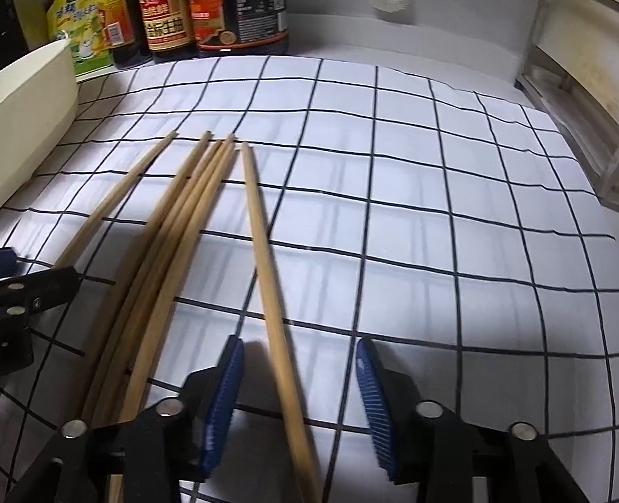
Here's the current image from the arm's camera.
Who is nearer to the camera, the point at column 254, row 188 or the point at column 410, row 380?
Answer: the point at column 410, row 380
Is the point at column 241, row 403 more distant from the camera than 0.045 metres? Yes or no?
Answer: yes
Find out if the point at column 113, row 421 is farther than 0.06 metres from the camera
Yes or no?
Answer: yes
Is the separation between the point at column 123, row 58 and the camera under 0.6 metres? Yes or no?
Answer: yes
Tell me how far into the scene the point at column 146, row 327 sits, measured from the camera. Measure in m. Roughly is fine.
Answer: 0.13 metres
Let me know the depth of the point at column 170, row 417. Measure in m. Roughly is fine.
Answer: 0.07 metres
